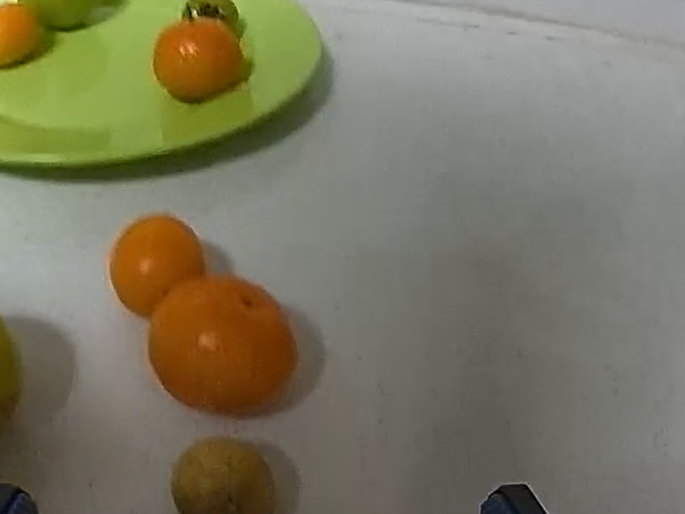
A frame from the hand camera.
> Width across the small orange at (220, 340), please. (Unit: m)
0.042 meters.
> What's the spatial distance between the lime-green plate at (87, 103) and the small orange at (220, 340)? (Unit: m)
0.182 meters.
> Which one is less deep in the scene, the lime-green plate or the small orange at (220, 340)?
The small orange.
